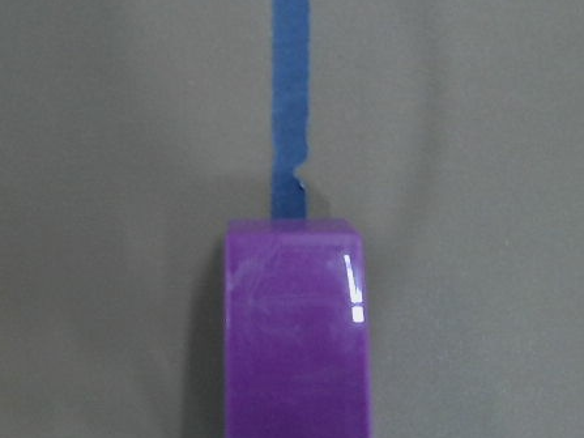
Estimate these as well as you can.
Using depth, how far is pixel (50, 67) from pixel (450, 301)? 12.6cm.
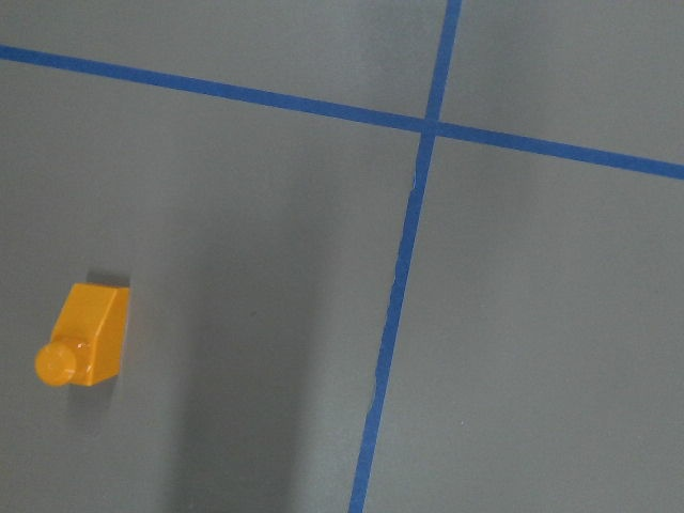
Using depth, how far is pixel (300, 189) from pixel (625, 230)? 23.3cm.
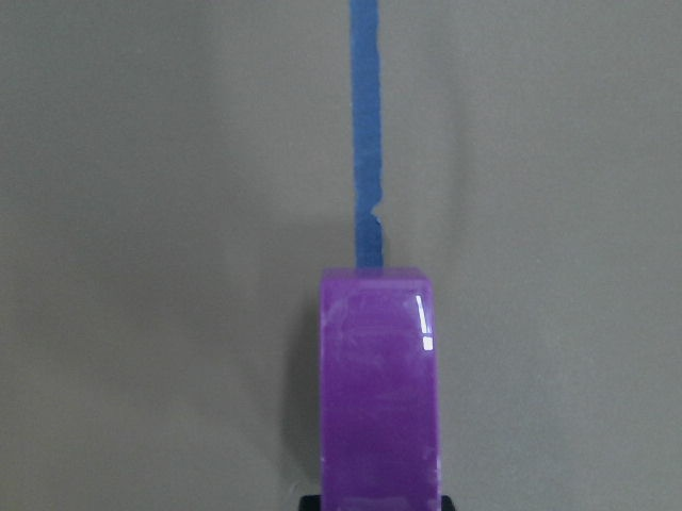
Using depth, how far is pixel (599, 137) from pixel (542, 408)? 9.8cm.
